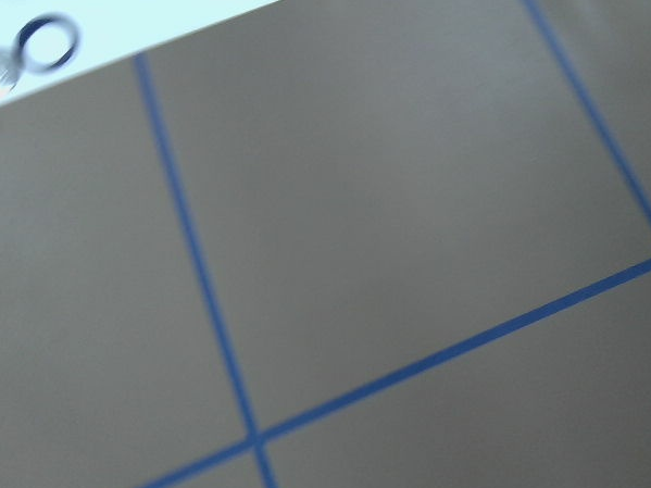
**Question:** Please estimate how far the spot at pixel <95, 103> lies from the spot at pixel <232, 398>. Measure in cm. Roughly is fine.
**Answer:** 33

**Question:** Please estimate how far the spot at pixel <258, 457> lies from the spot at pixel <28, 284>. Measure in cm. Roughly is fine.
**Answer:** 27

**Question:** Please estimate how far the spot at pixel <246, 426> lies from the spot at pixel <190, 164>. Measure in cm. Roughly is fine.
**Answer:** 25

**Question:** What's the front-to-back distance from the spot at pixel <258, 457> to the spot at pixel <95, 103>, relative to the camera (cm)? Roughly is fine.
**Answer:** 9

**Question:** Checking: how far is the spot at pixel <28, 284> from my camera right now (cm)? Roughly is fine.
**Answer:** 47

